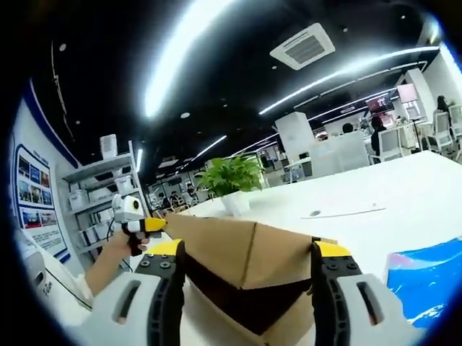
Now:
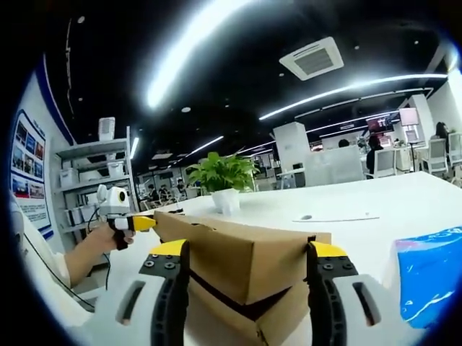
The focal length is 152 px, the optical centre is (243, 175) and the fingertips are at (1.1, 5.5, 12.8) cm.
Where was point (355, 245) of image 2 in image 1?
[361, 242]
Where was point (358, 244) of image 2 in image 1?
[364, 241]
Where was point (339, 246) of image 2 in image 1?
[344, 245]
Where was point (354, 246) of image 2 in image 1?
[360, 243]
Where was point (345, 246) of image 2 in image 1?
[352, 243]
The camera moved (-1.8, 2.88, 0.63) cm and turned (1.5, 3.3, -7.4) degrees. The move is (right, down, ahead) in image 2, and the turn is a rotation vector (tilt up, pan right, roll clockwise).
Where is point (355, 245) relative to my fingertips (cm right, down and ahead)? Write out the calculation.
Match in image 1: (361, 242)
Lens distortion: significant, but it mostly cancels in the depth
With the camera's turn undone = (361, 242) rotated by (-1.5, -3.3, 7.4) degrees = (340, 258)
Shift in x = 340 - 355 = -15 px
Pixels from centre = 340 - 243 = 97 px
Depth = (focal length * move right - pixels from centre * move ahead) / shift = (152 * (-1.8) - 97 * 0.63) / (-15) = (-273.6 - 61.11) / (-15) = -334.71 / (-15) = 22.3 cm
Right of the camera: about 22.9 cm
Down from the camera: about 14.3 cm
From the fingertips = (right, down, depth) - fingertips = (22.9, 14.3, 22.3) - (1.1, 5.5, 12.8) = (21.8, 8.8, 9.5) cm
If I closed now, would that point be between the fingertips? no
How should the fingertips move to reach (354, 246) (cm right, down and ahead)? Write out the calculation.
Match in image 1: (360, 243)
Lens distortion: significant, but it mostly cancels in the depth
With the camera's turn undone = (360, 243) rotated by (-1.5, -3.3, 7.4) degrees = (339, 259)
Shift in x = 339 - 354 = -15 px
Pixels from centre = 339 - 243 = 96 px
Depth = (focal length * move right - pixels from centre * move ahead) / shift = (152 * (-1.8) - 96 * 0.63) / (-15) = (-273.6 - 60.48) / (-15) = -334.08 / (-15) = 22.3 cm
Right of the camera: about 22.5 cm
Down from the camera: about 14.5 cm
From the fingertips = (right, down, depth) - fingertips = (22.5, 14.5, 22.3) - (1.1, 5.5, 12.8) = (21.4, 9.0, 9.5) cm
If I closed now, would that point be between the fingertips? no
